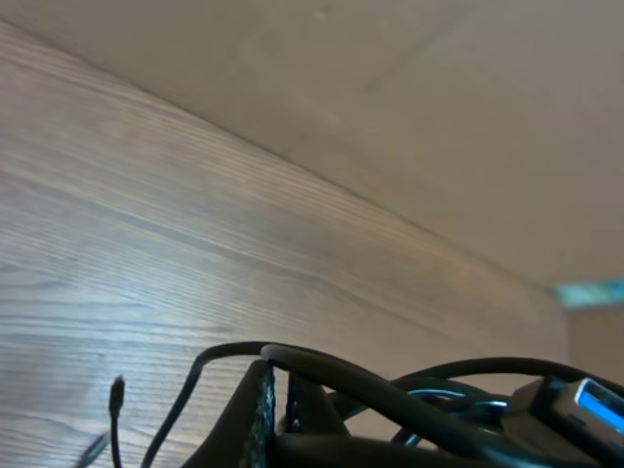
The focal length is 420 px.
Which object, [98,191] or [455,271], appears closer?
[98,191]

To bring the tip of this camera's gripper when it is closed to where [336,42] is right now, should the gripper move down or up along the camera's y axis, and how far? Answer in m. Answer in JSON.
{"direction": "up", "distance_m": 0.227}

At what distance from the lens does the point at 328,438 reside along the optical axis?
0.061 metres

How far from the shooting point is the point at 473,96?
47.2cm

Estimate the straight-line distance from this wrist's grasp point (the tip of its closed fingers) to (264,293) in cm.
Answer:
44.8

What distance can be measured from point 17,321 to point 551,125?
601 mm

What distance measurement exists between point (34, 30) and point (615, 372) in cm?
110.9

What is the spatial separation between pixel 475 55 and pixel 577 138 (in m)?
0.188

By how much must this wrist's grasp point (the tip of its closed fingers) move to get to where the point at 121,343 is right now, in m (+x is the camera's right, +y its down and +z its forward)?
(-0.190, 0.080, 0.329)

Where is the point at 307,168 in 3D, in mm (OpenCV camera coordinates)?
(-8, -98, 632)

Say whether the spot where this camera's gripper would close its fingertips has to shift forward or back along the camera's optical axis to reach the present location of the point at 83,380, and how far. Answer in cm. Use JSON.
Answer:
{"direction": "forward", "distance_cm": 30.0}

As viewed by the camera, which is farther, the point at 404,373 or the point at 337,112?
the point at 404,373

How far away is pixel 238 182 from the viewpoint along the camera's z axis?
1.836ft

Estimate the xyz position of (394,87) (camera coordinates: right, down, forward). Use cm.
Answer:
(9.1, -16.2, 47.3)

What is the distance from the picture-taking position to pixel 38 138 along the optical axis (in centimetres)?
42.9

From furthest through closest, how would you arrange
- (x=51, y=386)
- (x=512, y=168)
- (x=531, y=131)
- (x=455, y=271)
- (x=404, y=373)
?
(x=455, y=271)
(x=404, y=373)
(x=512, y=168)
(x=531, y=131)
(x=51, y=386)

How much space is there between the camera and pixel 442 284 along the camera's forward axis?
744 mm

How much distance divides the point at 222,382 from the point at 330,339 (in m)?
0.165

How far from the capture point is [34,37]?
454mm

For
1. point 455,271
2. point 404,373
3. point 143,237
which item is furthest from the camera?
point 455,271

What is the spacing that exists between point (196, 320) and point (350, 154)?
0.986 feet

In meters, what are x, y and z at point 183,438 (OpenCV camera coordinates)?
(-0.135, 0.215, 0.434)

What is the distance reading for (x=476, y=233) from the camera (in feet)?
2.469

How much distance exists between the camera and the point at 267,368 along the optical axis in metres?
0.088

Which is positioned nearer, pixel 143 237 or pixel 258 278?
pixel 143 237

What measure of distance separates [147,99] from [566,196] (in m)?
0.589

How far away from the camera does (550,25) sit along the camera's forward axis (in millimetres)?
386
